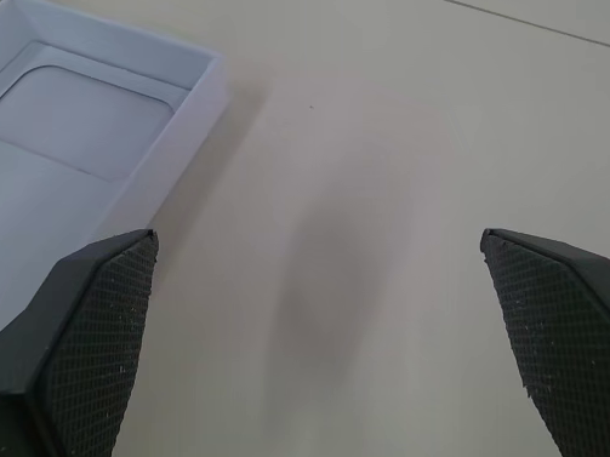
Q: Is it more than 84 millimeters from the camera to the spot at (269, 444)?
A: Yes
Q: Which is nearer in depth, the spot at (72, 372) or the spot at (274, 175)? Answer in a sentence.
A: Out of the spot at (72, 372) and the spot at (274, 175), closest to the camera is the spot at (72, 372).
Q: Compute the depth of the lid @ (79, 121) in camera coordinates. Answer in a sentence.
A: Looking through the camera, the lid @ (79, 121) is about 211 millimeters away.
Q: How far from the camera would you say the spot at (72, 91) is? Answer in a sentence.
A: The spot at (72, 91) sits 219 millimeters from the camera.
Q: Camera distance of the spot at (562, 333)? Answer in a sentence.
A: The photo places the spot at (562, 333) at a depth of 77 millimeters.
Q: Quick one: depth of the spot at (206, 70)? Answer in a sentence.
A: The depth of the spot at (206, 70) is 183 millimeters.
